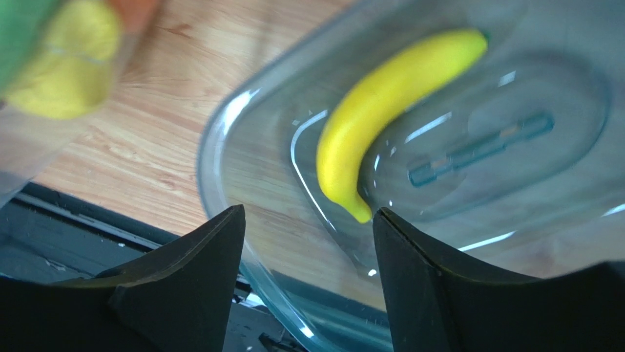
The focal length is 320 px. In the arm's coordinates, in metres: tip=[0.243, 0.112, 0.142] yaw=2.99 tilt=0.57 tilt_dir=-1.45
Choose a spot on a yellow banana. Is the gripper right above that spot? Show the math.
Yellow banana: at (388, 95)
Going straight down, the gripper lands at: (329, 159)
Offset right in the image ≈ 0.039 m
Offset up in the image ≈ 0.046 m
Image right, in the arm's axes = (cos(yaw), sin(yaw)) = (cos(2.99), sin(2.99)) = (-0.989, 0.151)
Image up, in the arm's axes = (-sin(yaw), cos(yaw)) = (-0.151, -0.989)
Move = offset right × image right + offset up × image up = 0.039 × (-0.989, 0.151) + 0.046 × (-0.151, -0.989) = (-0.046, -0.040) m
New position = tip + move = (0.243, 0.112) + (-0.046, -0.040) = (0.197, 0.072) m
Length of the move = √((-0.046)² + (-0.040)²) = 0.061 m
Lined up (within 0.02 m)? 0.061 ≥ 0.02, so no
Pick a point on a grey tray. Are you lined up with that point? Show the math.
Grey tray: at (220, 132)
Going straight down, the gripper lands at: (329, 159)
Offset right in the image ≈ -0.064 m
Offset up in the image ≈ 0.027 m
Image right, in the arm's axes = (cos(yaw), sin(yaw)) = (cos(2.99), sin(2.99)) = (-0.989, 0.151)
Image up, in the arm's axes = (-sin(yaw), cos(yaw)) = (-0.151, -0.989)
Move = offset right × image right + offset up × image up = -0.064 × (-0.989, 0.151) + 0.027 × (-0.151, -0.989) = (0.059, -0.036) m
New position = tip + move = (0.243, 0.112) + (0.059, -0.036) = (0.302, 0.076) m
Length of the move = √(0.059² + (-0.036)²) = 0.069 m
Lined up (within 0.02 m)? 0.069 ≥ 0.02, so no
